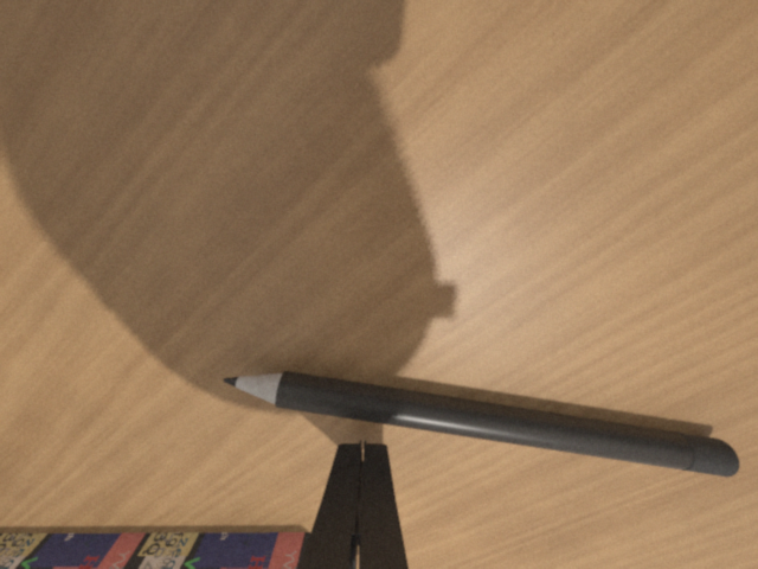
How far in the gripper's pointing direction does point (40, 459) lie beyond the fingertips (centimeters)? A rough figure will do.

1 cm

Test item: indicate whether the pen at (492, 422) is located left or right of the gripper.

right

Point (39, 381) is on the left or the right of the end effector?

left

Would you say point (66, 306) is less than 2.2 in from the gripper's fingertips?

nope

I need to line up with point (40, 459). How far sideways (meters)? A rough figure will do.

0.12 m left

